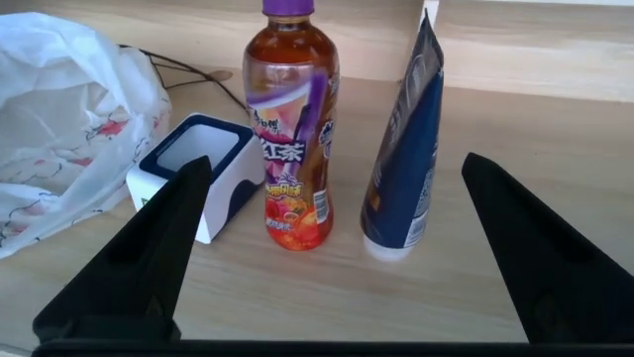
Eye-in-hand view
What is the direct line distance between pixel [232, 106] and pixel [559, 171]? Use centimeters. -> ~45.9 centimeters.
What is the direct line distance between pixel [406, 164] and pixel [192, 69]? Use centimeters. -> ~52.8 centimeters.
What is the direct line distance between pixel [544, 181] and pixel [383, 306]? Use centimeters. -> ~25.6 centimeters.
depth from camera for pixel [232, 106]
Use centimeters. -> ~52.7 centimeters.
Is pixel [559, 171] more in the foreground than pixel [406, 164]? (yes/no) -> No.
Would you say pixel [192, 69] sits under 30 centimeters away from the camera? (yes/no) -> No.
